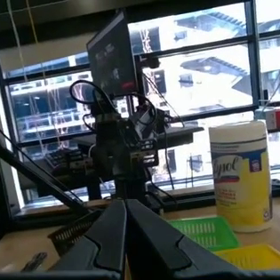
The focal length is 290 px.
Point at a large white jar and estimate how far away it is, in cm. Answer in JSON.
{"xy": [241, 176], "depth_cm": 53.1}
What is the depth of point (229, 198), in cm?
55.3
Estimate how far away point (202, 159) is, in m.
3.274
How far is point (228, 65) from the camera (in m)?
3.293
